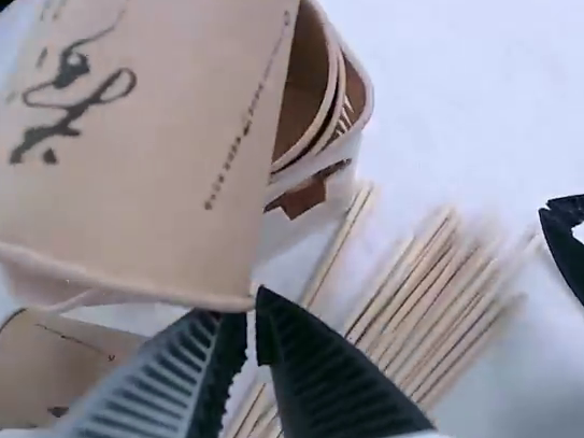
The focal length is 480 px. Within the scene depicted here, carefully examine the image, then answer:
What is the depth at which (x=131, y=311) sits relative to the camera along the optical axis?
325 millimetres

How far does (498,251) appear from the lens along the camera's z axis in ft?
0.973

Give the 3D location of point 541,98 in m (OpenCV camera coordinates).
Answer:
(0.152, -0.074, 0.303)

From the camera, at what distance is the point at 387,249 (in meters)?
0.304

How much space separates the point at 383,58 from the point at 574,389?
9.01 inches

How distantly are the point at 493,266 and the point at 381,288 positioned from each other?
0.067m

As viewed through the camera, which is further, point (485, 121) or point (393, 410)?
point (485, 121)

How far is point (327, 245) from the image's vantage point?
1.022ft

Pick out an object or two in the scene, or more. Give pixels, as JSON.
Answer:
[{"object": "tan paper cup", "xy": [147, 114]}]

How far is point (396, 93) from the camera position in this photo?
0.314 m

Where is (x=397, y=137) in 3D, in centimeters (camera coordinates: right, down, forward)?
(6.7, -5.2, 31.1)

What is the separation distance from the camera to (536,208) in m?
0.298

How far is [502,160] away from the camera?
30.2 centimetres

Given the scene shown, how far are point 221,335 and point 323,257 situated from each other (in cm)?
18.1

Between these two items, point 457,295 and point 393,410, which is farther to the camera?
point 457,295

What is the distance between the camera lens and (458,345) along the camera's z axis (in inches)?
11.56

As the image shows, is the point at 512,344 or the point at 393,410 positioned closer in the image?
the point at 393,410

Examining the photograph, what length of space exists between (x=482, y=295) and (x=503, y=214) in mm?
50
